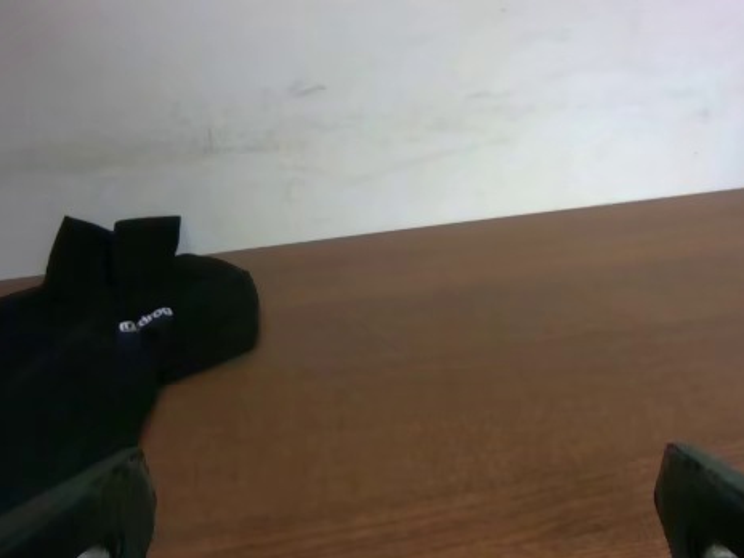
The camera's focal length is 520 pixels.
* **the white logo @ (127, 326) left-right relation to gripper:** left
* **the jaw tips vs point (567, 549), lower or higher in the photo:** higher
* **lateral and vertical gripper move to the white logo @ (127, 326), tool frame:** 25 centimeters to the left; 16 centimeters down
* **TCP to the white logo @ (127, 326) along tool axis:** 32 centimeters
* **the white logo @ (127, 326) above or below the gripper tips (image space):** above
